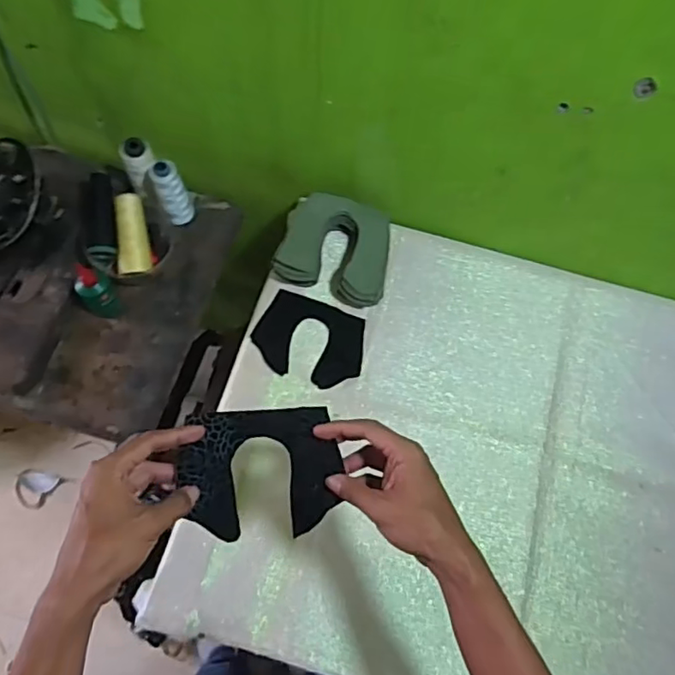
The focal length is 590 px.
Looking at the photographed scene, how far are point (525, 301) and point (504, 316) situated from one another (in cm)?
3.9

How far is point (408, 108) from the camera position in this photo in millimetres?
685

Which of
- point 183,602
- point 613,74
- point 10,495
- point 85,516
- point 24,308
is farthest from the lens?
point 10,495

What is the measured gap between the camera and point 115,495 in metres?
0.440

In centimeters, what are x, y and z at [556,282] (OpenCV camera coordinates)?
(32.3, -8.1, 87.0)

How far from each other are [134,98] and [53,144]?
225mm

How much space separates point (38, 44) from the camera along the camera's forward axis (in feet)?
2.513

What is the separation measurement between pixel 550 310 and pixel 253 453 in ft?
1.524

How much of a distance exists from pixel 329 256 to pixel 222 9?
0.353 meters

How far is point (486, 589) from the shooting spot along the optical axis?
44.5 centimetres

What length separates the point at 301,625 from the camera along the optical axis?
0.703 m

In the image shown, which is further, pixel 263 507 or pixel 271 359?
pixel 271 359

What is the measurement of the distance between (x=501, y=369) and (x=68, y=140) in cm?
75.0

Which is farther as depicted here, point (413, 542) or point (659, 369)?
point (659, 369)

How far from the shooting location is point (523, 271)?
0.880 m

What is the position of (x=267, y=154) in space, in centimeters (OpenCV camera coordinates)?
(-9.8, -25.7, 82.8)

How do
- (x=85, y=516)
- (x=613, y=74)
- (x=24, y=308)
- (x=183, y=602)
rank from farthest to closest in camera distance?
(x=24, y=308)
(x=183, y=602)
(x=613, y=74)
(x=85, y=516)

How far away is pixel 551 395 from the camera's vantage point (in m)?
0.813

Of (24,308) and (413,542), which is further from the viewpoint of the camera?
(24,308)

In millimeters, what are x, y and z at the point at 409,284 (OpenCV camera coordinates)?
(106, -77, 865)

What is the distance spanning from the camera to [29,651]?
381 millimetres

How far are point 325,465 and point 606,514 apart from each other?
44.4cm

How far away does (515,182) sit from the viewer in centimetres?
74.5
